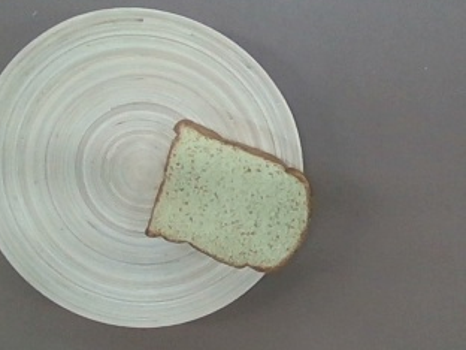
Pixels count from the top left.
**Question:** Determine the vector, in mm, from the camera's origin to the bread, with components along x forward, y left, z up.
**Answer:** [530, 12, -22]

